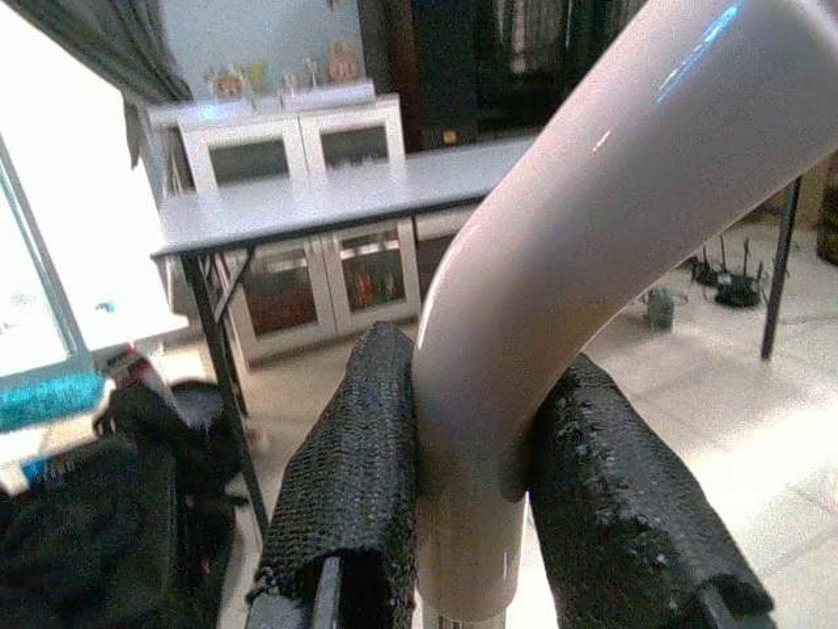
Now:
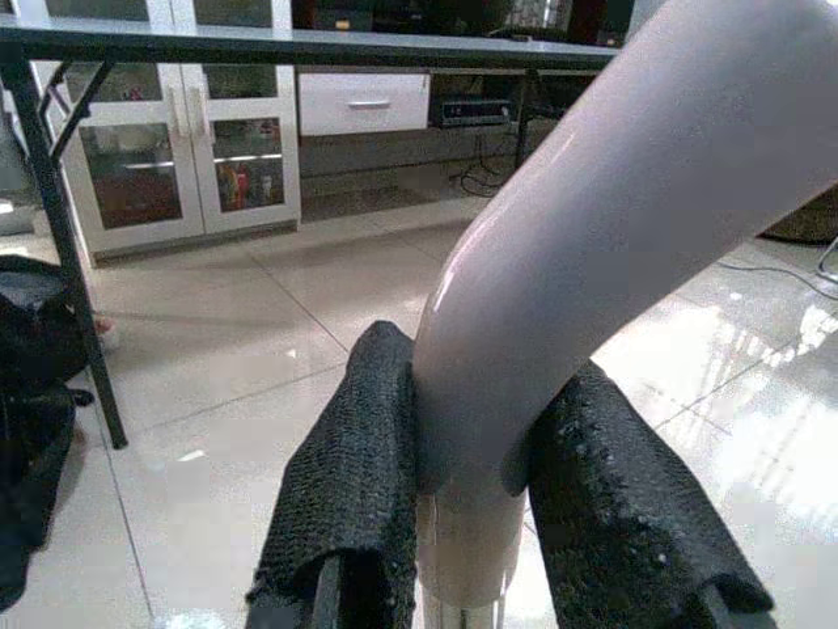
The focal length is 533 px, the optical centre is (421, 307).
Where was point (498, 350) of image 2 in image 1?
moved
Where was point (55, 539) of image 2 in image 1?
out of view
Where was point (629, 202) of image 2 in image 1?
moved
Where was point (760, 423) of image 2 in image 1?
out of view
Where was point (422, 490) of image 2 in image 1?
on the gripper
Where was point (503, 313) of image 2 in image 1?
moved
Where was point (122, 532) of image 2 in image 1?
out of view
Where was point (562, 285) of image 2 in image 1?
moved
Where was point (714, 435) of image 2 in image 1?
out of view
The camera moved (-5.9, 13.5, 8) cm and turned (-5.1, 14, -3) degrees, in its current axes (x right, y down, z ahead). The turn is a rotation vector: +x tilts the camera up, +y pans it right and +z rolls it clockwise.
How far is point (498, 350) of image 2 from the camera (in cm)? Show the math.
Same point in image 1: it moved, so can't triangulate
Estimated depth ~ 6.6 cm
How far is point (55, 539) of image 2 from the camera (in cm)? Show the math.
Same point in image 1: out of view, so can't triangulate
Estimated depth ~ 78.1 cm
